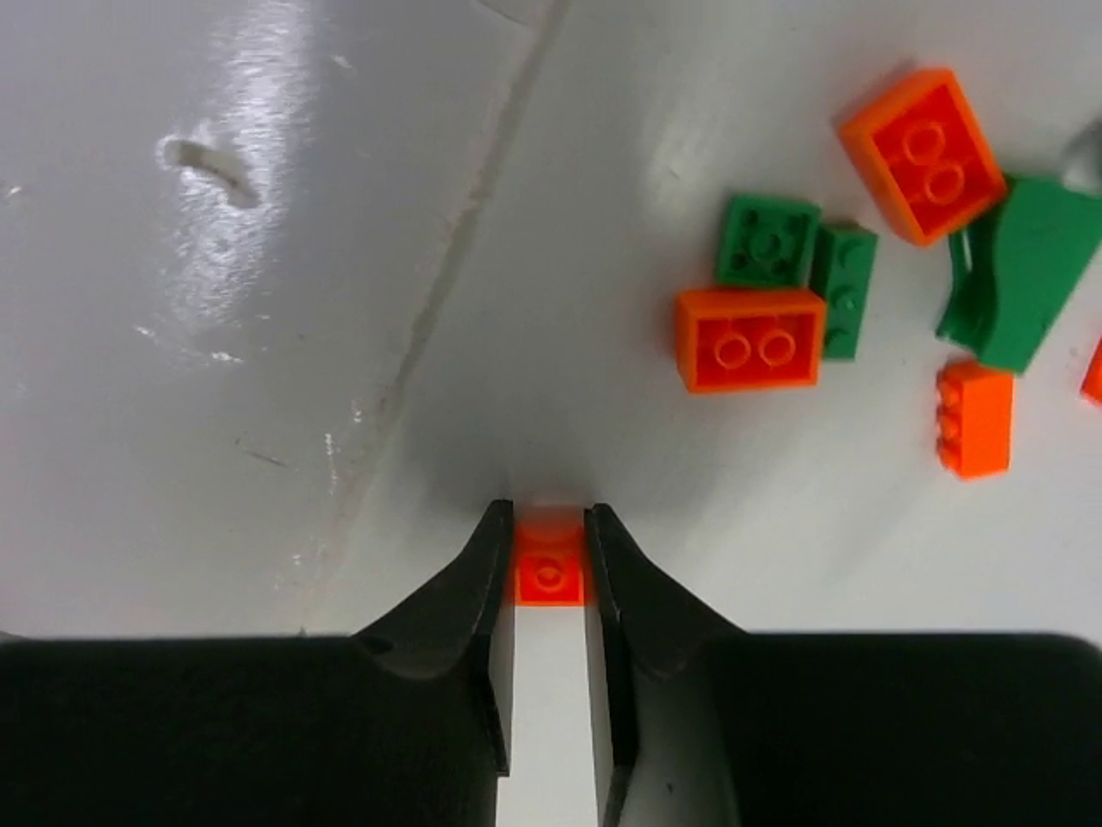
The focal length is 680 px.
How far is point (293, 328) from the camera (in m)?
0.123
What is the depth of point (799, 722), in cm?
3.1
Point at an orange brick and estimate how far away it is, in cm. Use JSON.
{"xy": [977, 395], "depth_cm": 13.2}
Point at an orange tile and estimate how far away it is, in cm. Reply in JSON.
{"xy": [744, 340], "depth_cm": 11.9}
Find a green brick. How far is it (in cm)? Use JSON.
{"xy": [767, 242], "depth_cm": 12.3}
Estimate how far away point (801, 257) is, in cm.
12.1
